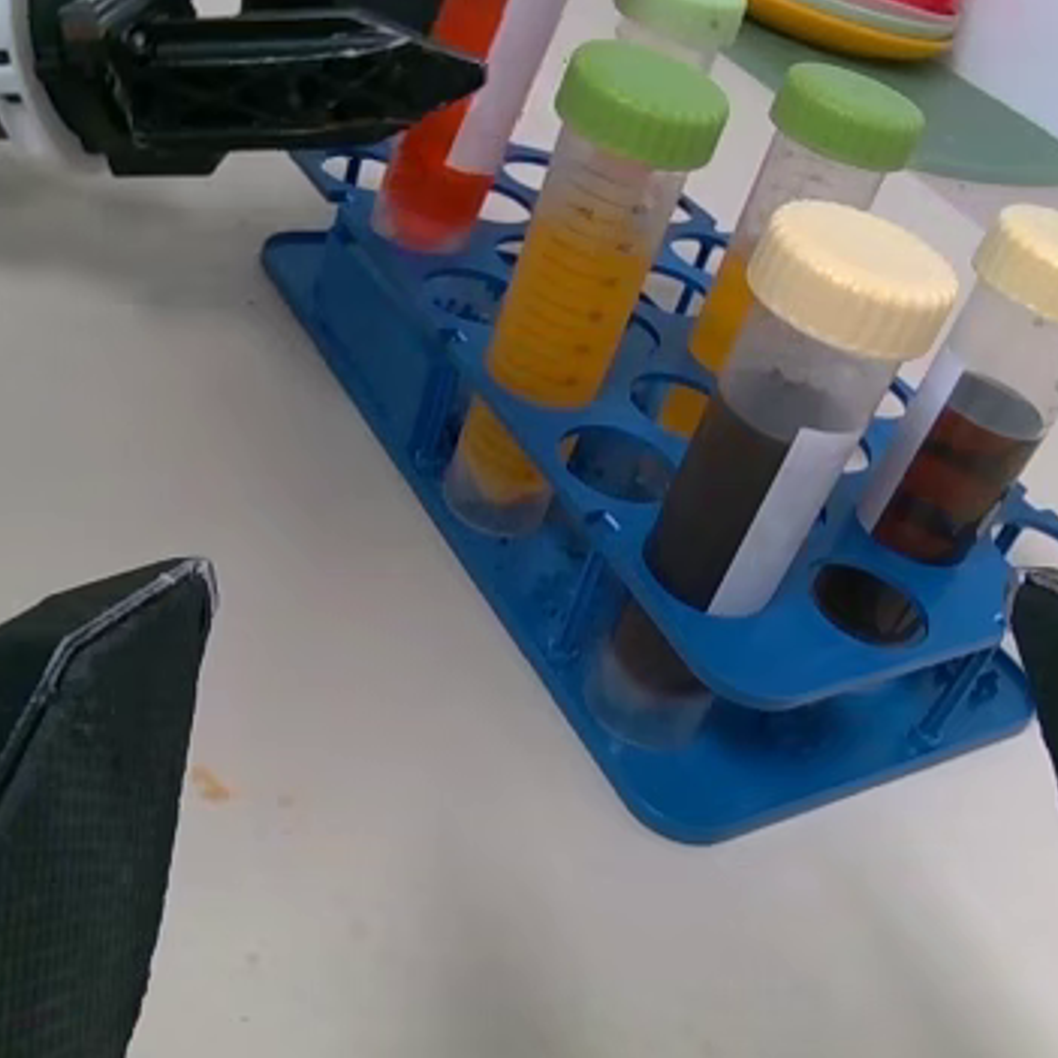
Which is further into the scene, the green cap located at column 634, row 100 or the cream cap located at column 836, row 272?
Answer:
green cap
